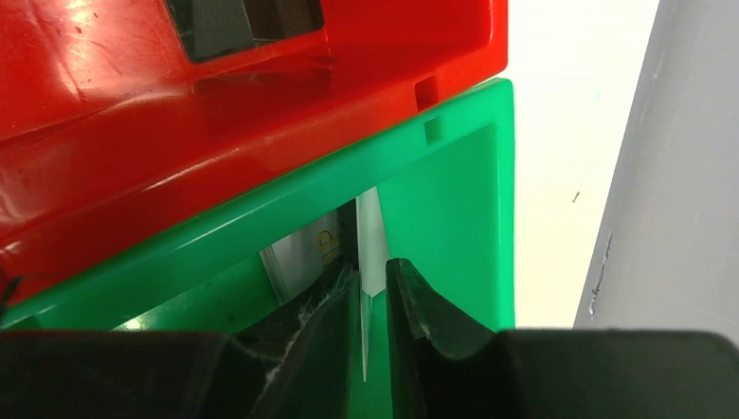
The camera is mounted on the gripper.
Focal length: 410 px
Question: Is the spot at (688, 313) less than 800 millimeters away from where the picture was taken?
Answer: Yes.

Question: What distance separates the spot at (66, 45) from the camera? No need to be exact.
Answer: Approximately 114 millimeters.

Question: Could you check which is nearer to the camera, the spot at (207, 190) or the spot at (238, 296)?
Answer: The spot at (207, 190).

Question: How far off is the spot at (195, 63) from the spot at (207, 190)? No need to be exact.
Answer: Approximately 80 millimeters.

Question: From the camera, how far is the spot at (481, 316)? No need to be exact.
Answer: Approximately 164 millimeters.

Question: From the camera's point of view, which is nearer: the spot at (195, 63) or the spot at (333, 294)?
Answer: The spot at (333, 294).

